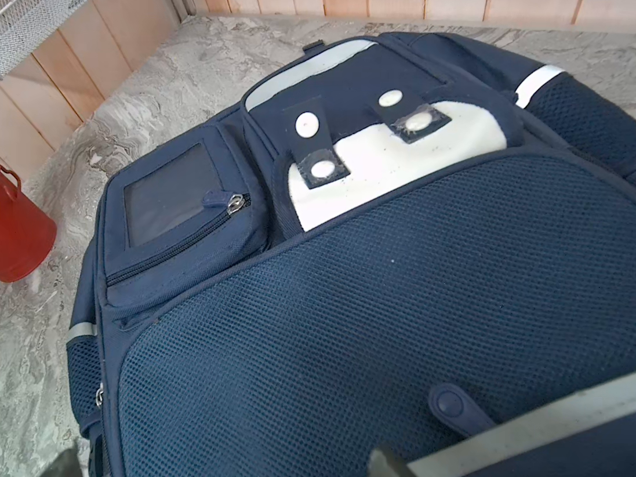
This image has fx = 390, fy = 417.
What's the distance to the point at (624, 42) from the camera position (centimetres)? 39.0 cm
For this image, is the camera closer to the point at (218, 375) or not, when compared with the point at (81, 303)? yes
Distance from the point at (218, 375) to the point at (67, 279) (centimetres)? 29.1 cm
what depth is the point at (350, 257) at
Report lengths in centimetres. 19.3 cm
Which sits further from the lens, the point at (462, 18) or the point at (466, 348)? the point at (462, 18)
